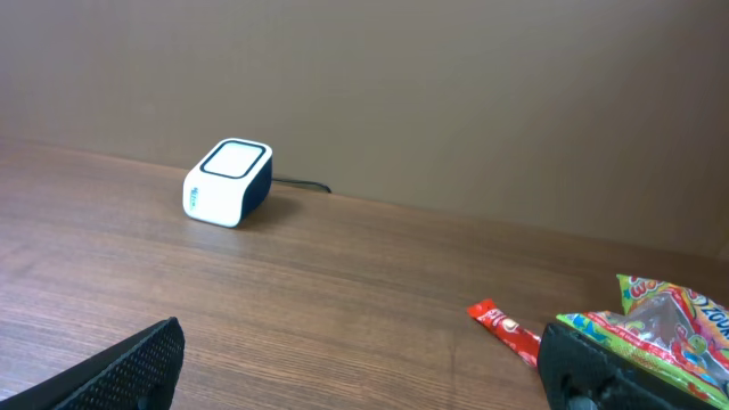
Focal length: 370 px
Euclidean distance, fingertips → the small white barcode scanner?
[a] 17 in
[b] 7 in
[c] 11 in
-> [a]
